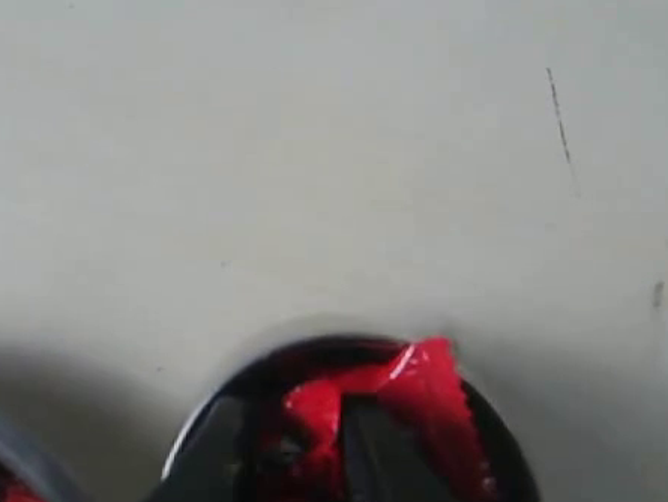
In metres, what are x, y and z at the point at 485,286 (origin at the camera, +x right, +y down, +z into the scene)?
(0.043, 0.010, 0.210)

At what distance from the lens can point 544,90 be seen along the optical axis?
217 millimetres

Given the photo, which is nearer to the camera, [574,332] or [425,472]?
[425,472]

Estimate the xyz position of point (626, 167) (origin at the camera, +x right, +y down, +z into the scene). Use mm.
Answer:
(83, -24, 216)

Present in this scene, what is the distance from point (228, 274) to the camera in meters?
0.206

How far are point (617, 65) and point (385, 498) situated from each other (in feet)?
0.570

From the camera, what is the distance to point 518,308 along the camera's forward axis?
0.210 meters

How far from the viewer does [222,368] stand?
0.204 m

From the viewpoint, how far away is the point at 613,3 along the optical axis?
0.220 m

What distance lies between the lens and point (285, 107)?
0.212 metres

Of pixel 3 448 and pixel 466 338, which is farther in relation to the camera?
pixel 466 338

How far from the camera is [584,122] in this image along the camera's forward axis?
21.6 centimetres

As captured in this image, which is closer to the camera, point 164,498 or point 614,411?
point 164,498

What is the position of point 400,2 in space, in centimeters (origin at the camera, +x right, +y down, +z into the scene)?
(1.9, -7.2, 21.7)

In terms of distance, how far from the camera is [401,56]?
215mm

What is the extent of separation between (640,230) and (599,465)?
6.6 cm

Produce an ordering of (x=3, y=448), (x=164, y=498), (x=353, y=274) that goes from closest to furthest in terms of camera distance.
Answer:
(x=164, y=498) → (x=3, y=448) → (x=353, y=274)

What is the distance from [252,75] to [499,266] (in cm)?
8.9

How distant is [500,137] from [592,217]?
0.034m

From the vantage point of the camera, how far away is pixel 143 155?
8.20 inches

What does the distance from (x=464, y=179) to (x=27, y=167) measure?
12.4 cm

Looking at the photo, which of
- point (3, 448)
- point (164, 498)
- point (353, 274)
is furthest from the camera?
point (353, 274)

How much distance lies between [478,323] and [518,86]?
0.227 ft
